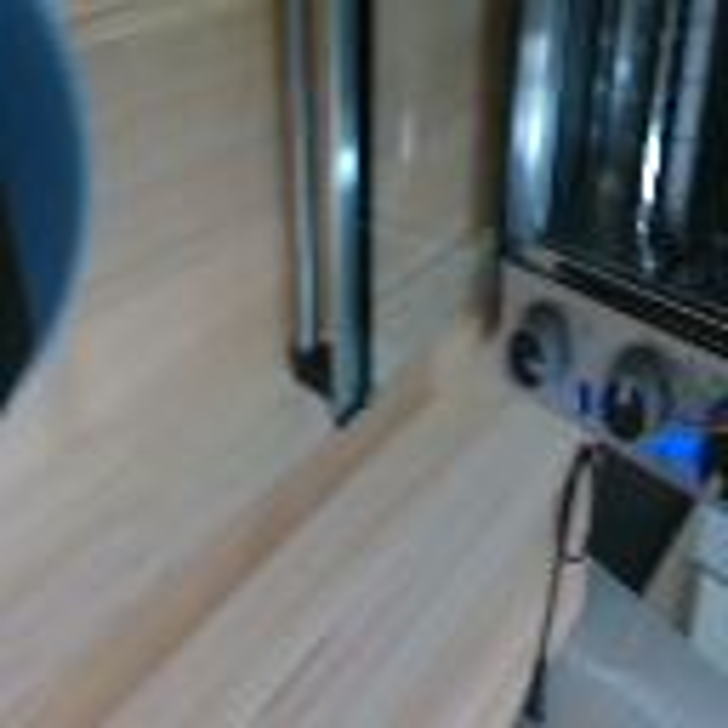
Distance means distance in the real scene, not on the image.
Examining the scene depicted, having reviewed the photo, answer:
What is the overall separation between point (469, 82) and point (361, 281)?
138mm

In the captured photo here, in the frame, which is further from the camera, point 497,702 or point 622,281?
point 497,702

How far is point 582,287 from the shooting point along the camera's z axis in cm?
45.2

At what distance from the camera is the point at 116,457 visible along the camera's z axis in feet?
1.06

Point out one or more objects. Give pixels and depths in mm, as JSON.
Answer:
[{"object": "shiny strip", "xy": [332, 201], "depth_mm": 339}]

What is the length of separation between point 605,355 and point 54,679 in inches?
13.30

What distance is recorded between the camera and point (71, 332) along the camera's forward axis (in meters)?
0.29

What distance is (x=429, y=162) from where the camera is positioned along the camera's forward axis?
42.4 centimetres

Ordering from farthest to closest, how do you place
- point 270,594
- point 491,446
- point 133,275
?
1. point 491,446
2. point 270,594
3. point 133,275

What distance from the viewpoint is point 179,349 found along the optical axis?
335 millimetres

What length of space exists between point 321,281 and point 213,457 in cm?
8.9

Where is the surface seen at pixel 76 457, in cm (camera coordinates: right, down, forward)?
(-12.6, 3.1, 31.0)

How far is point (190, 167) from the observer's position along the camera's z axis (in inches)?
12.41

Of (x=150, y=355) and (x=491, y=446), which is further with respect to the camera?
(x=491, y=446)

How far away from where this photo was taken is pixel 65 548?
31.6cm

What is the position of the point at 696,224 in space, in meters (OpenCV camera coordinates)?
(0.216, -0.067, 0.461)

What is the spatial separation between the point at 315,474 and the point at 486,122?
20.4 cm

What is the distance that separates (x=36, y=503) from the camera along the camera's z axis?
0.30m
